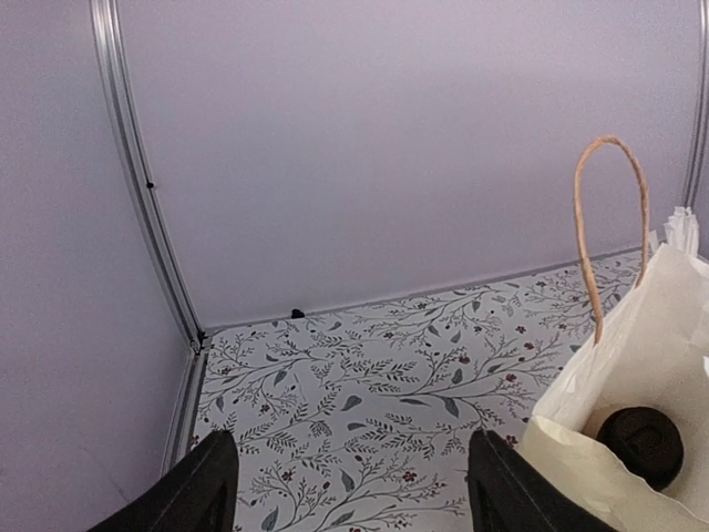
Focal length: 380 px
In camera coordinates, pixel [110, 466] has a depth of 32.6 cm.
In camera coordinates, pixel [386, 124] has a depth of 54.6 cm.
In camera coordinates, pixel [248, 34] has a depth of 45.5 cm.
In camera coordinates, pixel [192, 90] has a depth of 47.7 cm.
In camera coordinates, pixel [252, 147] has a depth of 53.2 cm.
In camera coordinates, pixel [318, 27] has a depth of 46.5 cm.
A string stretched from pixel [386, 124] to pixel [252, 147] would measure 20.4 cm.
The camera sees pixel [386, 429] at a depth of 43.1 cm.
